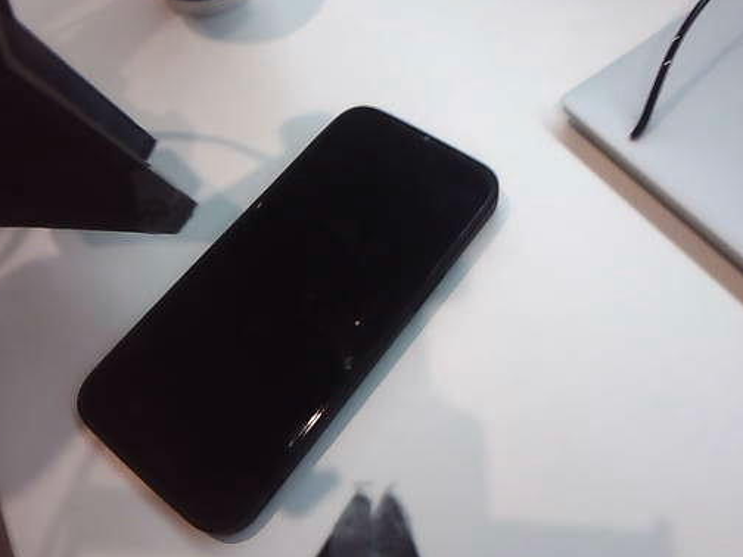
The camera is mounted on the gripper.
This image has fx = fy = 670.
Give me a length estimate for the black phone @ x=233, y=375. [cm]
16.3 cm
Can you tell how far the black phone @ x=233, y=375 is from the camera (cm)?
23.5 cm
